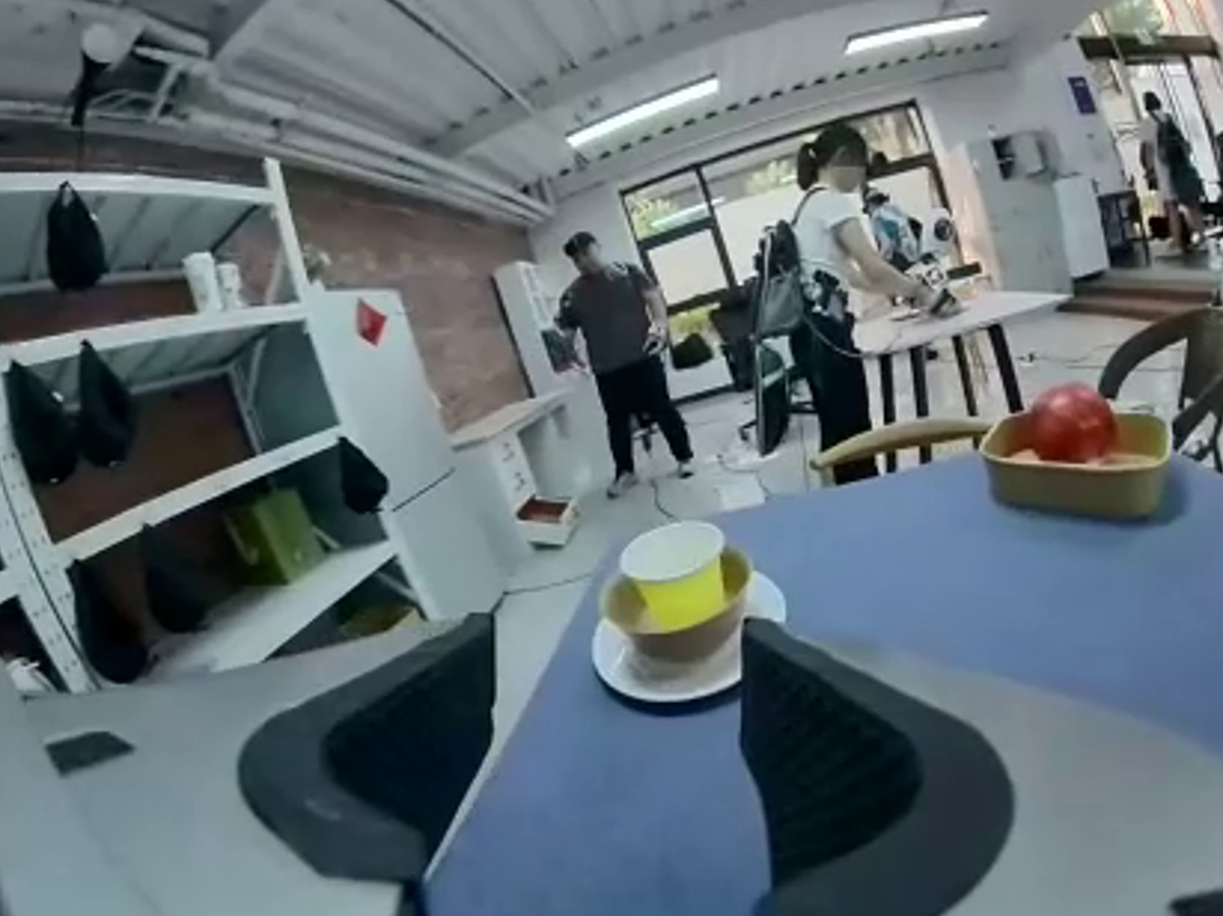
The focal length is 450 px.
Where along the depth axis is the yellow cup, counting from the camera? In cm, please. Leave out the unit.
32

how wide would u say the yellow cup is
In cm, please. Leave out the unit.
6

How far off is the white plate from whoever took this picture? In cm, please. Leave out the unit.
32

